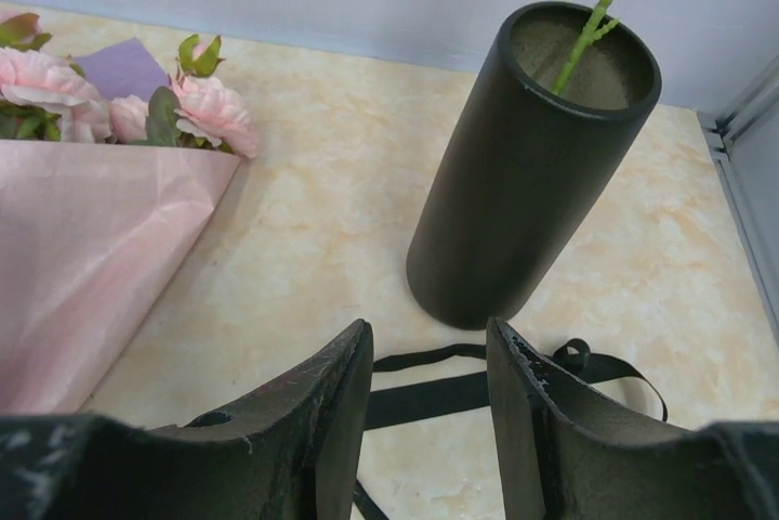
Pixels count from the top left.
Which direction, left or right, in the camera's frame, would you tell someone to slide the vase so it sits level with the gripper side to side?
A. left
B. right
A.
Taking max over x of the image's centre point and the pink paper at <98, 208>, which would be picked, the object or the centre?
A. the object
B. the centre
B.
